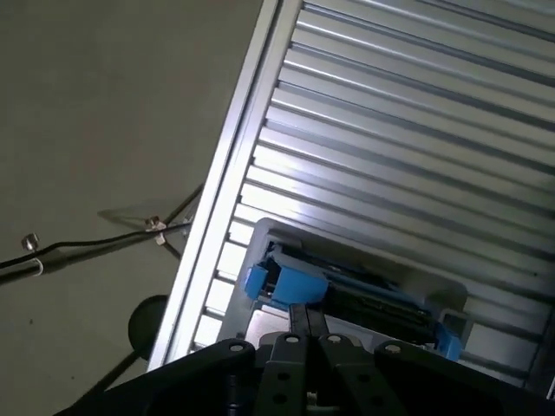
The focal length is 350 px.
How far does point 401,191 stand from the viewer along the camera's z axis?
0.335 m

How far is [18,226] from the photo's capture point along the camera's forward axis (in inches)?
46.31

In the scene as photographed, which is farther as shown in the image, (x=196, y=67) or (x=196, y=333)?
(x=196, y=67)

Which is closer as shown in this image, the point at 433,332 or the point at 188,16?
the point at 433,332

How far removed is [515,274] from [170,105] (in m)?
1.097

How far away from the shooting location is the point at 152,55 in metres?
1.155

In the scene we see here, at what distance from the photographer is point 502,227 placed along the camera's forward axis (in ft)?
1.090

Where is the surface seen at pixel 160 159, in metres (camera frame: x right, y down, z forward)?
(-0.391, -0.179, 1.155)

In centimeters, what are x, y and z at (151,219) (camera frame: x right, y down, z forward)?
(-41.8, 2.3, 114.1)

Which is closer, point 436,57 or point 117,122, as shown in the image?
point 436,57

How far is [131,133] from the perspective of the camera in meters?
1.160

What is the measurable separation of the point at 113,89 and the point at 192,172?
397 mm

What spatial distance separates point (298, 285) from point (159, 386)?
9.9 centimetres

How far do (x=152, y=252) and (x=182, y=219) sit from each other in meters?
0.155

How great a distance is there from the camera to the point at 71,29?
3.834 feet

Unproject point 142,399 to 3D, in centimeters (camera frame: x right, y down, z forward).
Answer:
(-3.5, 4.8, 8.8)

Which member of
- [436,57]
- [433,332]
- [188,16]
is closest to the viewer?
[433,332]

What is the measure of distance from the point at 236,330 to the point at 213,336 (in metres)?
0.028

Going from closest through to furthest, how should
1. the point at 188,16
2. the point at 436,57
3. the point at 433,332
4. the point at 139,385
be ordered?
the point at 139,385, the point at 433,332, the point at 436,57, the point at 188,16

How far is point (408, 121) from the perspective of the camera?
33.3 cm

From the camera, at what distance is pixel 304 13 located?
338 millimetres

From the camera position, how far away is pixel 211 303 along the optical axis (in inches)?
13.55

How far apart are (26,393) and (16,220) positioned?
0.606 metres
